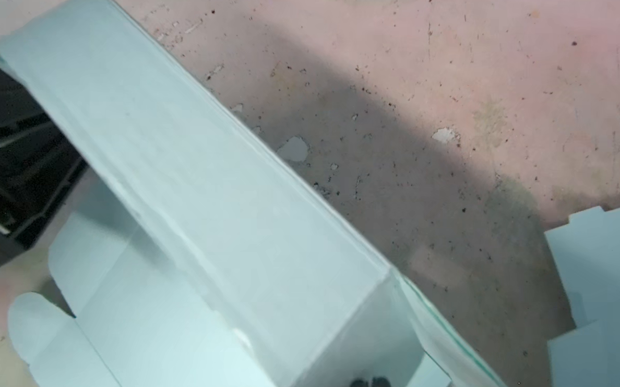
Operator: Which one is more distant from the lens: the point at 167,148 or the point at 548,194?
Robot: My answer is the point at 548,194.
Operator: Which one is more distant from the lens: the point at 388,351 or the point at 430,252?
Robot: My answer is the point at 430,252.
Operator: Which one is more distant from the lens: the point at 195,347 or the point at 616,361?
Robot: My answer is the point at 195,347.
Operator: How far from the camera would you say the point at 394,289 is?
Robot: Approximately 0.092 meters.
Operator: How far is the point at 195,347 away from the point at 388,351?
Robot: I get 0.161 meters.
